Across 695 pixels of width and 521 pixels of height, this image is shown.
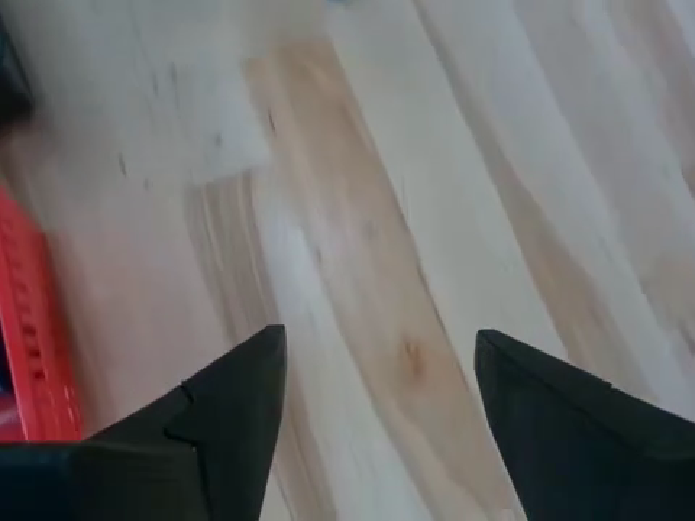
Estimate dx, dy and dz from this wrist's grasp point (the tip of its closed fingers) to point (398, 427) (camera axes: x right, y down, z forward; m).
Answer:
(0.013, 0.051, 0.088)

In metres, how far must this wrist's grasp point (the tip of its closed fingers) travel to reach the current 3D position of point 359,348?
0.095

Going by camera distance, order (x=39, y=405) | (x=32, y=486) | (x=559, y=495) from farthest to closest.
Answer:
(x=39, y=405) > (x=559, y=495) > (x=32, y=486)

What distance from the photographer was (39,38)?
0.680 feet

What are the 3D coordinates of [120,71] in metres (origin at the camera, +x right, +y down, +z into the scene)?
(-0.102, -0.085, 0.210)

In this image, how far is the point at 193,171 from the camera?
8.16 inches

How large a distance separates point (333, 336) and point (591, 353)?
120mm

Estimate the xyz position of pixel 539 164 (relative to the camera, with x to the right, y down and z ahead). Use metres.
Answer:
(0.095, -0.047, 0.233)

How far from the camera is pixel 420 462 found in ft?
0.641

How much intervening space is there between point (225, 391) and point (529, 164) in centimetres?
20.5

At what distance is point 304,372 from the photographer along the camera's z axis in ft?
0.649

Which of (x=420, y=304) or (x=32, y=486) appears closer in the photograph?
(x=32, y=486)

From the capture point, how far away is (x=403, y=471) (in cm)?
19.4

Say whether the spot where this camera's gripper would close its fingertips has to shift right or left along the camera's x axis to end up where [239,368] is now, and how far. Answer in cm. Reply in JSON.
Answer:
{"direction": "left", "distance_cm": 2.7}

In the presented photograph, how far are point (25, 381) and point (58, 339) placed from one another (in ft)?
0.182

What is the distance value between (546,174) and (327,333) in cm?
13.3

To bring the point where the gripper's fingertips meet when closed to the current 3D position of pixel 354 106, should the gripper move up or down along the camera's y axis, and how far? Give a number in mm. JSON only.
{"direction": "up", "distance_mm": 94}

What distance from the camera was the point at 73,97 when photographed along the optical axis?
0.205 m

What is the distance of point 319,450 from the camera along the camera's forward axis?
191 mm

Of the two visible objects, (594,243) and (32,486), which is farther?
(594,243)

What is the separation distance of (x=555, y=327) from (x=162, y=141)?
7.77 inches

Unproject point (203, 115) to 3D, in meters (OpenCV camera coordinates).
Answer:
(-0.066, -0.066, 0.212)

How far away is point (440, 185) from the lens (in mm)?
224

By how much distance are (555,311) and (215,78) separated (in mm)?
191

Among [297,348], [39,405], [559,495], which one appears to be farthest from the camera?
[297,348]

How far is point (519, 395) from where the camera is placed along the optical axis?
0.283 feet

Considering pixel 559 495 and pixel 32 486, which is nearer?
pixel 32 486
